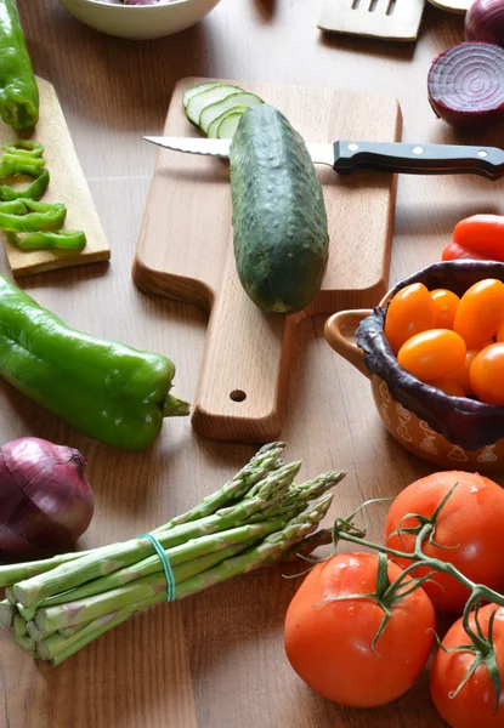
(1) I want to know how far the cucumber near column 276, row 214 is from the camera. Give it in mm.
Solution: About 1037 millimeters
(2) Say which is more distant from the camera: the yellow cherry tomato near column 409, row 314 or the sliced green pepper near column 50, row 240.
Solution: The sliced green pepper
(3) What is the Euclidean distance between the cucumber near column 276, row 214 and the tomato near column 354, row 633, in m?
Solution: About 0.333 meters
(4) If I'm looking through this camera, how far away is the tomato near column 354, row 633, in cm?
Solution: About 81.1 centimeters
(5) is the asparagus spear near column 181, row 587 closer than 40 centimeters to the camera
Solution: No
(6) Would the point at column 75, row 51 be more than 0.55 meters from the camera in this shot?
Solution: Yes
